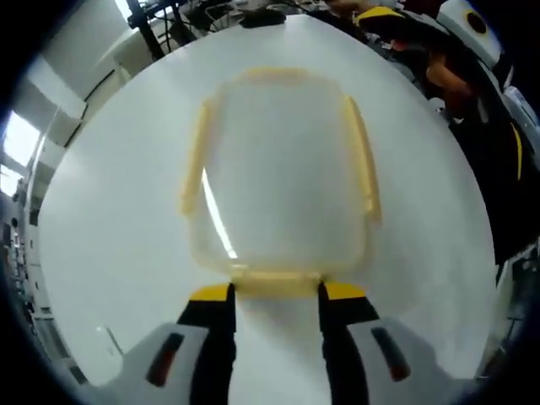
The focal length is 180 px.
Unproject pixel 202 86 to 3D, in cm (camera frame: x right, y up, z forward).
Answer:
(-9.0, 14.6, 17.8)

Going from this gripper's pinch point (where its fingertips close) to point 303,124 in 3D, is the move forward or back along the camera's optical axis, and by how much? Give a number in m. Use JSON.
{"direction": "forward", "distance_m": 0.026}

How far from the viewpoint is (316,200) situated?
0.439ft

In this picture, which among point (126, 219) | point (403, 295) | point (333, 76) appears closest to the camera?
point (403, 295)

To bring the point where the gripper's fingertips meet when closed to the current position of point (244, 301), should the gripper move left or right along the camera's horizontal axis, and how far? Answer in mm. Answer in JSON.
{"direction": "left", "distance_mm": 20}

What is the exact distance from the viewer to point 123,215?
146 millimetres

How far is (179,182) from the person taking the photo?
5.79 inches

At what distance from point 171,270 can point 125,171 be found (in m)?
0.137

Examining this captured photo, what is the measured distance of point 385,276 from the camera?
0.116m

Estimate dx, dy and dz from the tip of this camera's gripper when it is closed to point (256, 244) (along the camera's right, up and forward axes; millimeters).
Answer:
(-11, 19, 5)

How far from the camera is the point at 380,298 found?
0.111 meters

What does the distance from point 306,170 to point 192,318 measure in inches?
5.02

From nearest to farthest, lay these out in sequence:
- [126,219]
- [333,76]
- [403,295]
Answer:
1. [403,295]
2. [126,219]
3. [333,76]

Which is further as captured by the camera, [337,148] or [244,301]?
[337,148]

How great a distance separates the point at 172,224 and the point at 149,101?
0.659 feet

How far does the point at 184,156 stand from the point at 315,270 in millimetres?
154

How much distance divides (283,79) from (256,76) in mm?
34

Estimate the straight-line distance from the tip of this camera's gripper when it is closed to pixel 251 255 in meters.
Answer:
0.019

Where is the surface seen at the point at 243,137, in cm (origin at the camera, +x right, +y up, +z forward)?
(-2.7, 5.8, 15.2)

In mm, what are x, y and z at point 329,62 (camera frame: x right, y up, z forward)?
(74, 186, 176)

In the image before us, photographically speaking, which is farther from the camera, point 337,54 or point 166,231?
point 337,54

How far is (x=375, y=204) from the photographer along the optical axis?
12.9cm

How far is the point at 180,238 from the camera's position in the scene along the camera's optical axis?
135mm

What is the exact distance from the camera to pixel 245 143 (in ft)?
0.492

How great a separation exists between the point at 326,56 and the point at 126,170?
0.305 metres

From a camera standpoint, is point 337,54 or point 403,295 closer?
point 403,295

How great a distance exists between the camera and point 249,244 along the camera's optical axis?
0.427 feet
